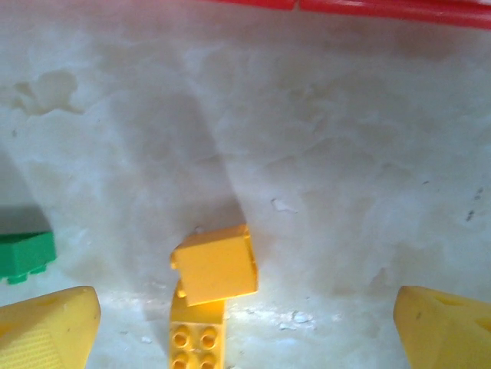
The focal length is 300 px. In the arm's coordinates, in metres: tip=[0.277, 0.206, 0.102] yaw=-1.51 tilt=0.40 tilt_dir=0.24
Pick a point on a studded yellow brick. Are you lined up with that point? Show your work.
Studded yellow brick: pixel (196, 338)
Where the gripper would land: (257, 236)
Error right in the image ≈ -0.035 m
Error up in the image ≈ -0.055 m
Image right, in the arm's axes = (cos(yaw), sin(yaw)) = (cos(-1.51), sin(-1.51)) = (0.061, -0.998)
Image up, in the arm's axes = (-sin(yaw), cos(yaw)) = (0.998, 0.061)
Move = error right × image right + error up × image up = -0.035 × (0.061, -0.998) + (-0.055) × (0.998, 0.061) = (-0.057, 0.032) m
Goal = tip + move = (0.277, 0.206) + (-0.057, 0.032) = (0.220, 0.238) m
Distance to move = √((-0.057)² + 0.032²) = 0.065 m
Lined up (within 0.02 m)? 0.065 ≥ 0.02, so no
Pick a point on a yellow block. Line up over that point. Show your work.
Yellow block: pixel (215, 265)
Where the gripper would land: (257, 236)
Error right in the image ≈ -0.022 m
Error up in the image ≈ -0.008 m
Image right, in the arm's axes = (cos(yaw), sin(yaw)) = (cos(-1.51), sin(-1.51)) = (0.061, -0.998)
Image up, in the arm's axes = (-sin(yaw), cos(yaw)) = (0.998, 0.061)
Move = error right × image right + error up × image up = -0.022 × (0.061, -0.998) + (-0.008) × (0.998, 0.061) = (-0.009, 0.021) m
Goal = tip + move = (0.277, 0.206) + (-0.009, 0.021) = (0.268, 0.227) m
Distance to move = √((-0.009)² + 0.021²) = 0.023 m
Lined up to begin with (within 0.02 m)? 0.023 ≥ 0.02, so no
